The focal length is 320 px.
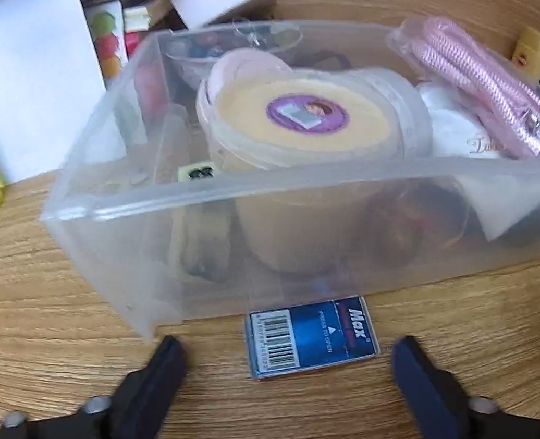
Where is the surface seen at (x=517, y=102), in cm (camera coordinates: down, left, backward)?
(-6.6, -12.5, -12.1)

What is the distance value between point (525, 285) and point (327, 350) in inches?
4.66

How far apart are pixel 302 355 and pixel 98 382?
87mm

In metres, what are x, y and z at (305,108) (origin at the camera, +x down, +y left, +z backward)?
(-0.040, -0.012, -0.109)

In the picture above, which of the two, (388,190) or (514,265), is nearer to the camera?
(388,190)

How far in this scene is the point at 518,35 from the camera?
24.9 centimetres

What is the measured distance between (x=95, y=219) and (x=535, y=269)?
0.20 m

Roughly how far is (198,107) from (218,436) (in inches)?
6.04

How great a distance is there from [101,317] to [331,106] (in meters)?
0.13

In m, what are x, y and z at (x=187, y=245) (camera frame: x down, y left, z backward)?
(0.007, 0.022, -0.084)

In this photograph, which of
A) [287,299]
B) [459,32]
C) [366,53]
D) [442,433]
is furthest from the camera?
[366,53]

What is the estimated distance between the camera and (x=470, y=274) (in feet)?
0.45

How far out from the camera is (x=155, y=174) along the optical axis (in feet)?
0.51

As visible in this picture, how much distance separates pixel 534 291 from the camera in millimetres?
126

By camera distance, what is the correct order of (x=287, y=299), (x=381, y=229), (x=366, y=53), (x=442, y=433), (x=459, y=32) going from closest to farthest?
(x=442, y=433) < (x=381, y=229) < (x=287, y=299) < (x=459, y=32) < (x=366, y=53)

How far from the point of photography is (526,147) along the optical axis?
4.29 inches

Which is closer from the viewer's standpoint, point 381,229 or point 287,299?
point 381,229

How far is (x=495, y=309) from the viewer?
0.401 feet

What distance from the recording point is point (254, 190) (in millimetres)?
71

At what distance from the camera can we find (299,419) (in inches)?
3.88

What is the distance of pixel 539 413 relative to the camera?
0.274ft

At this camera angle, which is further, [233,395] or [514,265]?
[514,265]

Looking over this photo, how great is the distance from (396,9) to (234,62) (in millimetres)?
213
